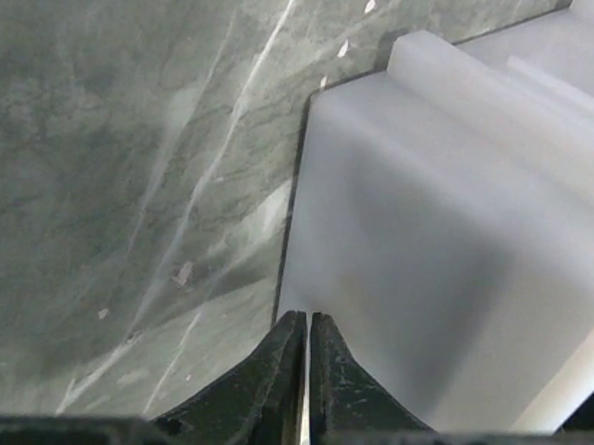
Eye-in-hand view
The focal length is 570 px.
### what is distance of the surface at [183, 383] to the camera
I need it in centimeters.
It's roughly 16.2 cm from the lens.

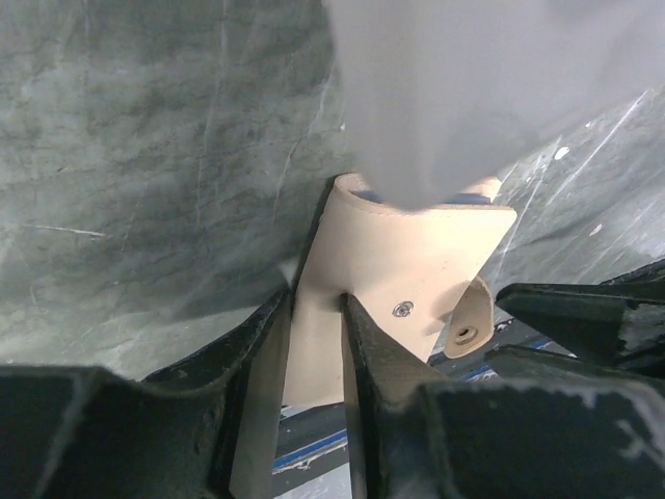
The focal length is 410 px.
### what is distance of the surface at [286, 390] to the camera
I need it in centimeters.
It's roughly 17.3 cm from the lens.

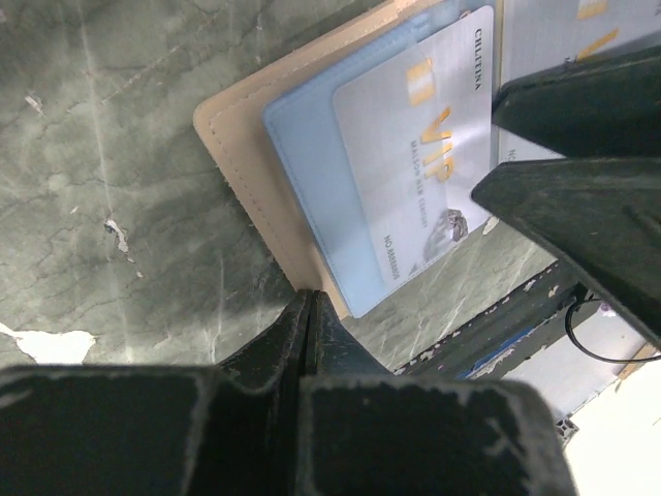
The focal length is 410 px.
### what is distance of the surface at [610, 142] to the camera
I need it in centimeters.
It's roughly 12.7 cm from the lens.

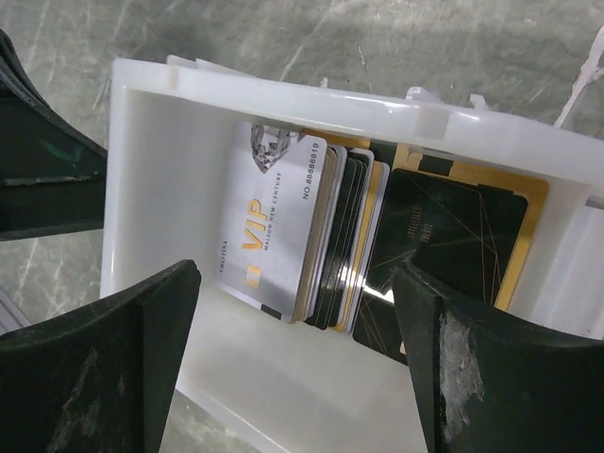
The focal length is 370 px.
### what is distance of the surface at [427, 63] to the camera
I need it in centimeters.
It's roughly 15.6 cm from the lens.

